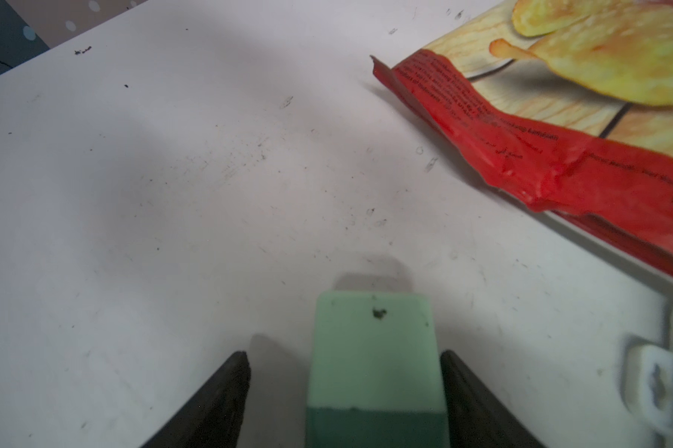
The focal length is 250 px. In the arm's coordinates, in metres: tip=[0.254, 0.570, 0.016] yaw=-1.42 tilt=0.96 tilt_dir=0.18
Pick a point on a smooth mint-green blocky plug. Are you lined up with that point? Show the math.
Smooth mint-green blocky plug: pixel (374, 349)
Going straight down, the gripper lands at: (341, 363)
Gap right in the image ≈ 0.011 m
Gap up in the image ≈ 0.003 m
Image right, in the arm's axes = (cos(yaw), sin(yaw)) = (cos(-1.42), sin(-1.42)) = (0.150, -0.989)
Image up, in the arm's axes = (-sin(yaw), cos(yaw)) = (0.989, 0.150)
Move = gap right · image right + gap up · image up = 0.011 · (0.150, -0.989) + 0.003 · (0.989, 0.150) = (0.005, -0.010) m
Goal = tip + move = (0.254, 0.570) + (0.005, -0.010) = (0.259, 0.560) m
Length of the move = √(0.005² + (-0.010)²) = 0.011 m
Lined up (within 0.02 m)? 0.011 < 0.02, so yes
